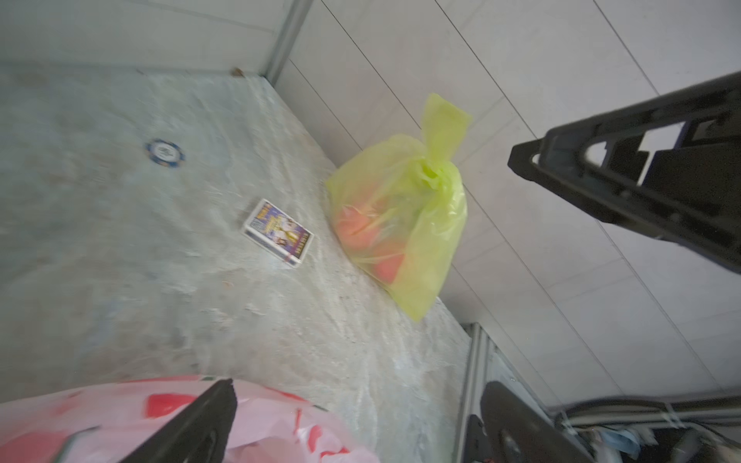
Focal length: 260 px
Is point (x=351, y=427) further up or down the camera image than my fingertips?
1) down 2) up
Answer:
1
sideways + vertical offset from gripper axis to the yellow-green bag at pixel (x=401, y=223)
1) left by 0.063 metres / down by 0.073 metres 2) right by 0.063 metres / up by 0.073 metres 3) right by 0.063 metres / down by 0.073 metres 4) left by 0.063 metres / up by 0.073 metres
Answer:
3
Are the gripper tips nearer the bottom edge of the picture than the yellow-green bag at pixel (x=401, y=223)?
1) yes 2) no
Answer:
1
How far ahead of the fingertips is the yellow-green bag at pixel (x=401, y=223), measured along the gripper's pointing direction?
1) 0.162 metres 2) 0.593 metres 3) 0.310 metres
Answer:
3
